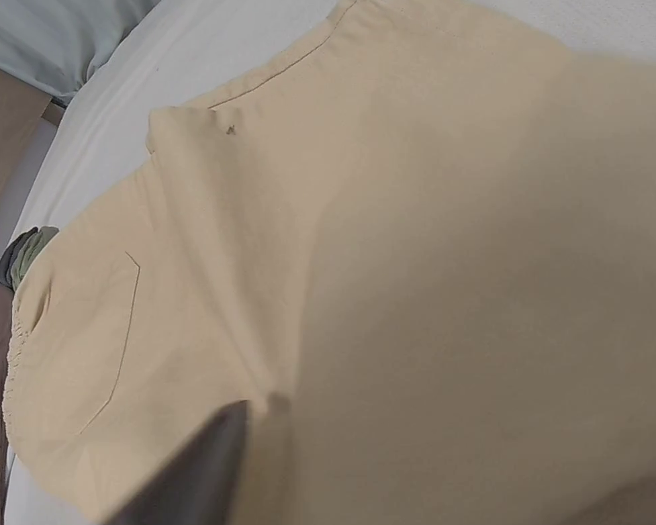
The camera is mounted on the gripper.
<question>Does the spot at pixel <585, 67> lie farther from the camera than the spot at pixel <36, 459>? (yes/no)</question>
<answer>no</answer>
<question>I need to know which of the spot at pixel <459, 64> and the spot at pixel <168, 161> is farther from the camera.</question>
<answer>the spot at pixel <168, 161></answer>
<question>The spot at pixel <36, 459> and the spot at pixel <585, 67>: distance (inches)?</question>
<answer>13.1 inches</answer>
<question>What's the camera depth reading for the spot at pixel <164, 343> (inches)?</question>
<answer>5.9 inches</answer>
